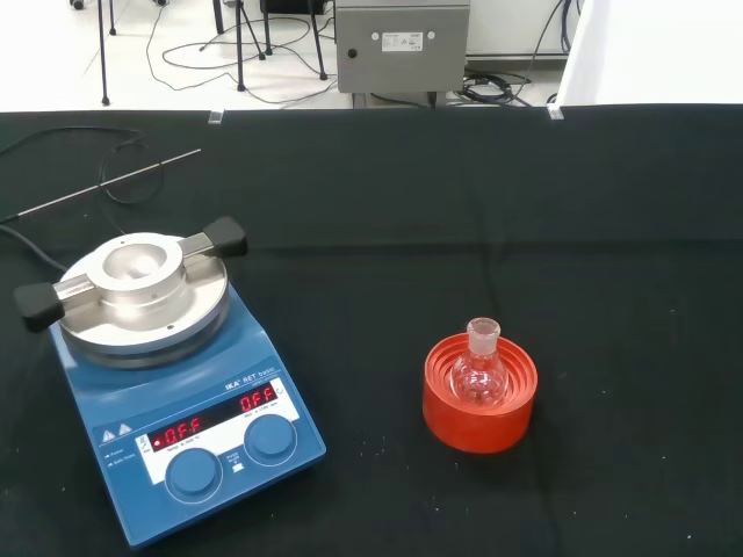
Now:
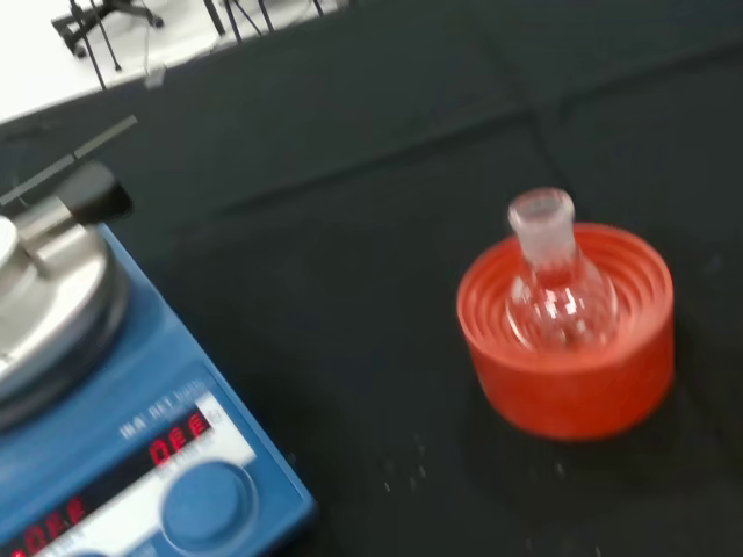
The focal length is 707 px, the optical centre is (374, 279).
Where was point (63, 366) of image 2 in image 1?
[195, 339]
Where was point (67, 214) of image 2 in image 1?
[211, 246]
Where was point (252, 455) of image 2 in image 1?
[297, 417]
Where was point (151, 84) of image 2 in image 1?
[212, 121]
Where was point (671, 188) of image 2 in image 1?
[553, 324]
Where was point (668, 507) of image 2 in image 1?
[505, 494]
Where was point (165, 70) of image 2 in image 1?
[224, 111]
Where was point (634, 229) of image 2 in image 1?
[527, 342]
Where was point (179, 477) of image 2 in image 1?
[256, 419]
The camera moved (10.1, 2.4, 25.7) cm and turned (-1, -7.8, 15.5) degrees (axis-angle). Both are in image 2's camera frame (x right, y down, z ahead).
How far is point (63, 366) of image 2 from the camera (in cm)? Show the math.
Match in image 1: (195, 339)
Lens distortion: small
Corrected for the turn = (195, 339) rotated by (1, 7.8, -15.5) degrees = (314, 357)
Disparity in x = 314 - 63 = 251 px
Pixels from centre = 314 - 374 = -60 px
Depth = (focal length * move right - pixels from centre * move ahead) / disparity = (707 * 10.1 - (-60) * 25.7) / 251 = (7140.7 - (-1542)) / 251 = 8682.7 / 251 = 34.6 cm
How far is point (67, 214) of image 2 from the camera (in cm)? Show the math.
Match in image 1: (211, 246)
Lens distortion: small
Corrected for the turn = (211, 246) rotated by (1, 7.8, -15.5) degrees = (304, 266)
Disparity in x = 304 - 67 = 237 px
Pixels from centre = 304 - 374 = -70 px
Depth = (focal length * move right - pixels from centre * move ahead) / disparity = (707 * 10.1 - (-70) * 25.7) / 237 = (7140.7 - (-1799)) / 237 = 8939.7 / 237 = 37.7 cm
